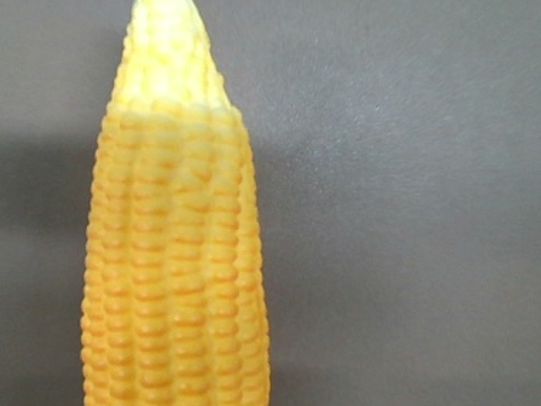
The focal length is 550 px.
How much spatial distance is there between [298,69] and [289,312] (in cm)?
8.2

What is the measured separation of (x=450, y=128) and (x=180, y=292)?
0.376 ft

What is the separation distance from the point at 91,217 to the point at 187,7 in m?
0.055

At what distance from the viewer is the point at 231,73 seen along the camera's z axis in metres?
0.184

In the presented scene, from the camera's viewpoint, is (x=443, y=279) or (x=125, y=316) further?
(x=443, y=279)

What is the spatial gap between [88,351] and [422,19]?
0.144 m

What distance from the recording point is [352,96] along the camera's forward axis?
188 mm

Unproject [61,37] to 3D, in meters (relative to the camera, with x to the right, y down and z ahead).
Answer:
(-0.067, -0.053, 0.177)

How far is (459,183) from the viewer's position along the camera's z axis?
0.638ft

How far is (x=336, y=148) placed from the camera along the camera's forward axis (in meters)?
0.189

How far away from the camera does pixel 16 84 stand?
0.583 ft

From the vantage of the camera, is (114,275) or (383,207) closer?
(114,275)

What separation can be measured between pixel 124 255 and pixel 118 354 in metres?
0.023

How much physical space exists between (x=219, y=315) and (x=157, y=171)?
0.036 metres

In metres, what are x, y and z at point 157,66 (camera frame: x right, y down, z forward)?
(-0.026, -0.032, 0.130)

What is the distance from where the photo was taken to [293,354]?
0.643 feet

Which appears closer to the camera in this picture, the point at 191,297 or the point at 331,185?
the point at 191,297

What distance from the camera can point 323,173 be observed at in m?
0.190

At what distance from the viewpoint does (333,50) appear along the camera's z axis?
0.610ft

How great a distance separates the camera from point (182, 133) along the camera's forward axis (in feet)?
0.415

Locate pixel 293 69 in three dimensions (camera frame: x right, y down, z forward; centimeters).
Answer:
(0.7, -4.3, 18.5)
